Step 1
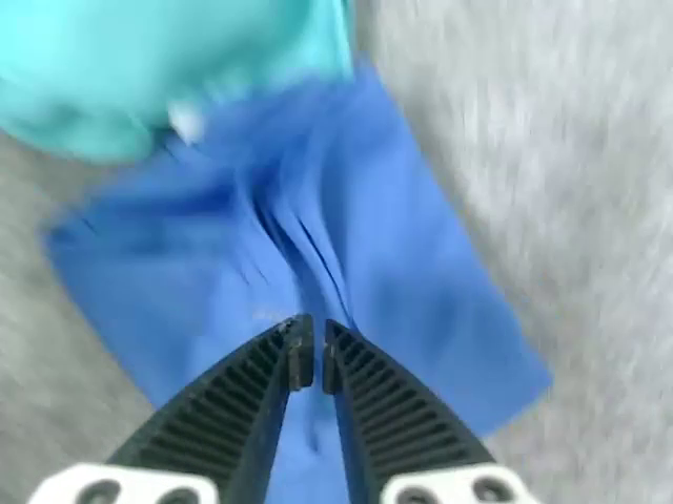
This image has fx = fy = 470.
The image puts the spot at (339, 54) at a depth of 17.0 centimeters.
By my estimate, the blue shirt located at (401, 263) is 18.9 centimeters from the camera.
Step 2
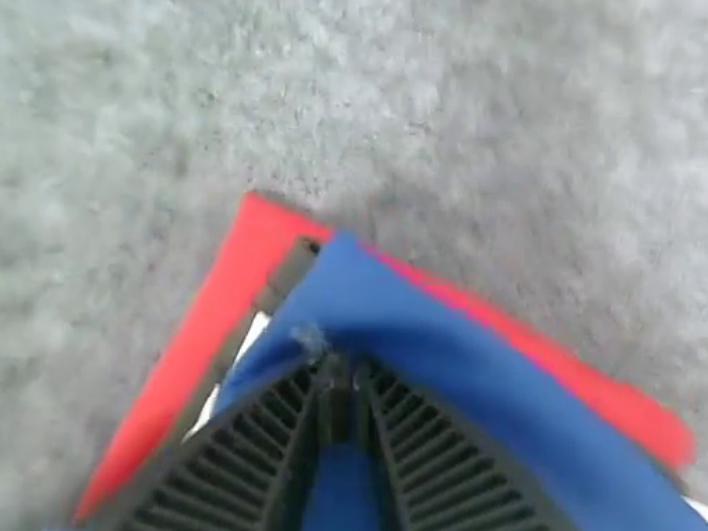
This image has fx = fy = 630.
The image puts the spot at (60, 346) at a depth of 14.9 centimeters.
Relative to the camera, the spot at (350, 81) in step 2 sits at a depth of 16.3 centimeters.
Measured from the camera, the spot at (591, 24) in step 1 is 18.3 centimeters away.
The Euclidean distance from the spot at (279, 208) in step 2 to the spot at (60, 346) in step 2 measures 5.9 centimeters.
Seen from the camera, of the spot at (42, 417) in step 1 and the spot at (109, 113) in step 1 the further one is the spot at (42, 417) in step 1.
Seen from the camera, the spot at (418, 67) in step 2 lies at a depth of 16.9 centimeters.
